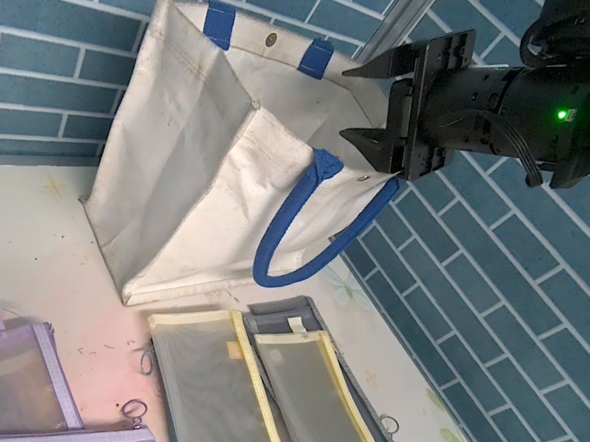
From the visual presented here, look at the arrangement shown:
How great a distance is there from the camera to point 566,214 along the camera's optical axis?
68.9 centimetres

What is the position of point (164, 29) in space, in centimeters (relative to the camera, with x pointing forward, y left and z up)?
(39.3, 12.0, 15.8)

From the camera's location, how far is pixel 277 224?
0.419m

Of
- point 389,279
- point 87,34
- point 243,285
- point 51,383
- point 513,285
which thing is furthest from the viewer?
point 389,279

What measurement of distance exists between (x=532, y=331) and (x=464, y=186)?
0.733 feet

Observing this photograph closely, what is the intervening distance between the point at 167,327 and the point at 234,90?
235 mm

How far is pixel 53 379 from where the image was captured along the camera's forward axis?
0.329 meters

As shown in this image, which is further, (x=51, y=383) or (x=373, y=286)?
(x=373, y=286)

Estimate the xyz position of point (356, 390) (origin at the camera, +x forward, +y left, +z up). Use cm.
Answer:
(58.0, -7.9, -21.5)

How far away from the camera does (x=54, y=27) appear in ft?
1.430

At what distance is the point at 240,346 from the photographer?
0.468 meters

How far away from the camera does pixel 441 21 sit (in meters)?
0.773

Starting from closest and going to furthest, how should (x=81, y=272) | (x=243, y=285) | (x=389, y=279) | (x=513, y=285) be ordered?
(x=81, y=272) → (x=243, y=285) → (x=513, y=285) → (x=389, y=279)

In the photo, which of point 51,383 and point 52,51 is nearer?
point 51,383

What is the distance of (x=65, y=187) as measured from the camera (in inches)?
19.25

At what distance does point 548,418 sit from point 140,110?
70.5 cm

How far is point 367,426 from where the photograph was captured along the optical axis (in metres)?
0.532

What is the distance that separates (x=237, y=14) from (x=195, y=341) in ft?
1.034

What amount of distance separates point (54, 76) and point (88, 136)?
3.87 inches

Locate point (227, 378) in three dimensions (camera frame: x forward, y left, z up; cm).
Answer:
(43.4, 7.1, -15.8)

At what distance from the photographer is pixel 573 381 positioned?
2.253ft

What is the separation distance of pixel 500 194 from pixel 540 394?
0.284 metres

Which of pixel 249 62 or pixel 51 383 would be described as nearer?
pixel 51 383
